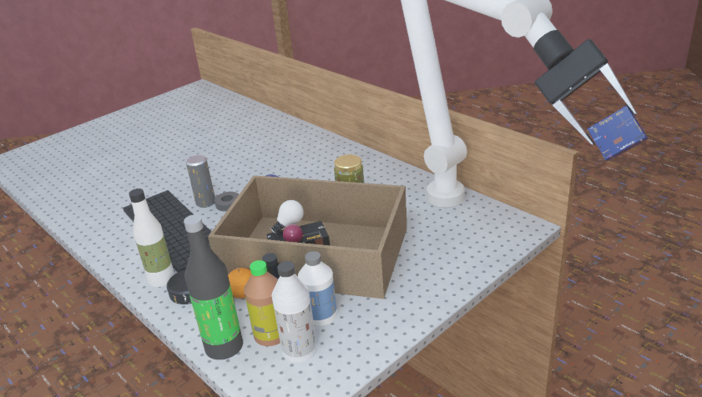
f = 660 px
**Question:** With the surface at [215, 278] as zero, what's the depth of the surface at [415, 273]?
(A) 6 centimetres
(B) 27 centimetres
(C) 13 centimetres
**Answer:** B

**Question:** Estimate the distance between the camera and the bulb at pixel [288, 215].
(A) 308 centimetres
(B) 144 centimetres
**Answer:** B

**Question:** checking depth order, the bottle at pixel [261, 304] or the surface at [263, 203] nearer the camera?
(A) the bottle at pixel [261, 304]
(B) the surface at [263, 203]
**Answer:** A

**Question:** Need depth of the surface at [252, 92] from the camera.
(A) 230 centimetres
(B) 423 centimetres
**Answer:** A

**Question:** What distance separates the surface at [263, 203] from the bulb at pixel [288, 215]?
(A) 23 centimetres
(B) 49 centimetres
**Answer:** A

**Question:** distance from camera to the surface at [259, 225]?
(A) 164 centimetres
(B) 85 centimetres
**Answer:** A

